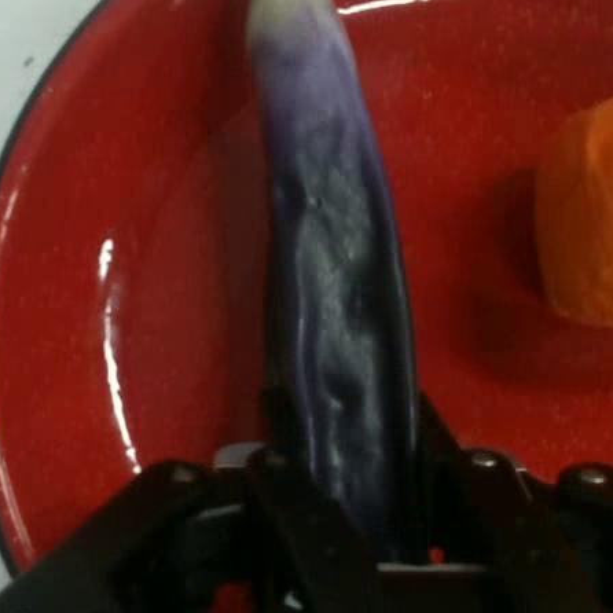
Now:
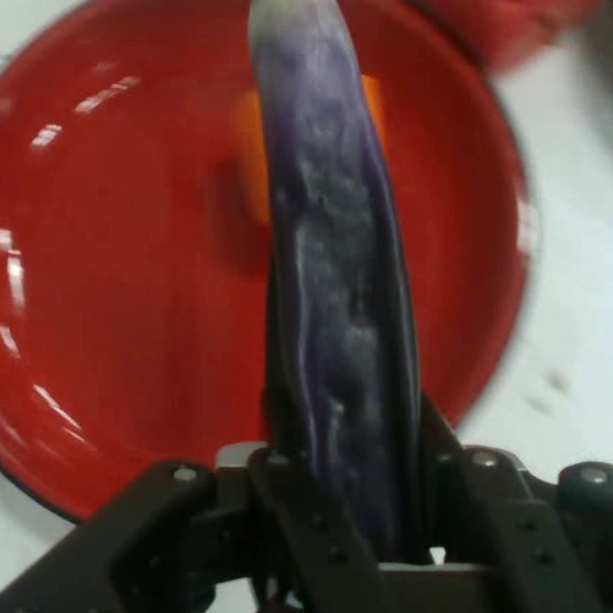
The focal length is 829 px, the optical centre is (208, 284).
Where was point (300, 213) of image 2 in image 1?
moved
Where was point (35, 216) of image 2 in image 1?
[169, 205]
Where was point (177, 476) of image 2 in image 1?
on the gripper
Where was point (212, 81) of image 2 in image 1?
[501, 59]
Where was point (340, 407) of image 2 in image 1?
moved
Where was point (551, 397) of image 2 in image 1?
out of view
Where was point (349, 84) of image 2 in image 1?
moved
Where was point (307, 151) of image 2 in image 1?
moved
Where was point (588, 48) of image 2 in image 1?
out of view
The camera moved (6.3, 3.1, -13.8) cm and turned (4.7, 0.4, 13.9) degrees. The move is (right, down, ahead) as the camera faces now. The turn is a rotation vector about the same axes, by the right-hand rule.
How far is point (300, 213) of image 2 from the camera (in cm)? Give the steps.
Same point in image 1: it moved, so can't triangulate
Depth ~ 16.7 cm
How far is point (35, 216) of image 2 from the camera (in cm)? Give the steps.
Same point in image 1: (169, 205)
Lens distortion: small
Without the rotation = (169, 205) rotated by (-4.7, -0.4, -13.9) degrees = (154, 285)
Disparity in x = 154 - 35 = 119 px
Pixels from centre = 154 - 208 = -54 px
Depth = (focal length * move right - pixels from centre * move ahead) / disparity = (829 * 6.3 - (-54) * (-13.8)) / 119 = (5222.7 - 745.2) / 119 = 4477.5 / 119 = 37.6 cm
